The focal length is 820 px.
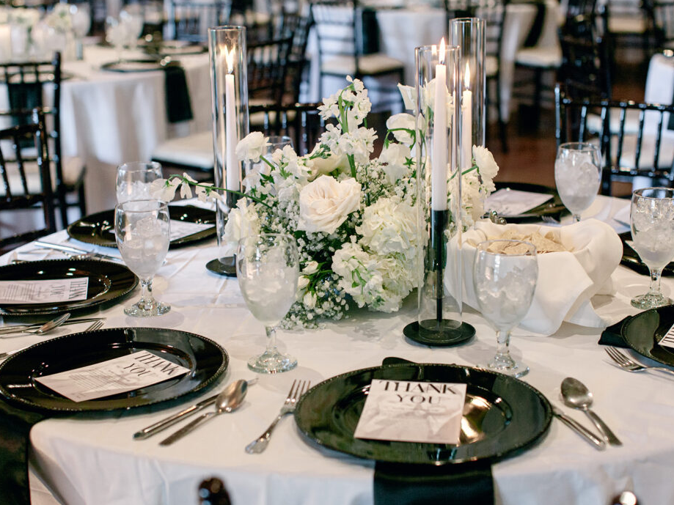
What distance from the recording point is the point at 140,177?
172 cm

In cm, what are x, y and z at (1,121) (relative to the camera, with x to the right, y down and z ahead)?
(-151, -59, 370)

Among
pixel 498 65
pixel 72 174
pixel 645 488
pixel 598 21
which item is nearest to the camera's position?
pixel 645 488

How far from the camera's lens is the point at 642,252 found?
4.50ft

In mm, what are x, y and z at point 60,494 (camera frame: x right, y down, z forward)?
(-356, 311, 1059)

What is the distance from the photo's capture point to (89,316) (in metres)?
1.42

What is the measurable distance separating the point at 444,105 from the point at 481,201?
297 mm

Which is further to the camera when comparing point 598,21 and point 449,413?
point 598,21

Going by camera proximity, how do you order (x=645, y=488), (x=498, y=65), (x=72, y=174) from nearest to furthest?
(x=645, y=488) → (x=72, y=174) → (x=498, y=65)

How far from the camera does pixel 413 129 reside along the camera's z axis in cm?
133

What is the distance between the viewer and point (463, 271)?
52.3 inches

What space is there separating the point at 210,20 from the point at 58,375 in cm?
521

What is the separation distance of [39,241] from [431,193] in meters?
1.00

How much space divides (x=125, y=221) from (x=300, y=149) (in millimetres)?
1330

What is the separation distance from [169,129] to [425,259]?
293cm

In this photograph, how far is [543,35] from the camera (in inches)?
256

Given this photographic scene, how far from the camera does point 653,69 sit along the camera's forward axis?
12.7 feet

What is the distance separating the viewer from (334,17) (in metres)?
5.83

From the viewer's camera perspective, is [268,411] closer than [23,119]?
Yes

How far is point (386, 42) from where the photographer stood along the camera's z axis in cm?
602

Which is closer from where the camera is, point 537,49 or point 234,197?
point 234,197

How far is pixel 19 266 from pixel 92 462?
0.75m

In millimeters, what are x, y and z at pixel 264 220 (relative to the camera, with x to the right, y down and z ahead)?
(-119, -53, 1347)
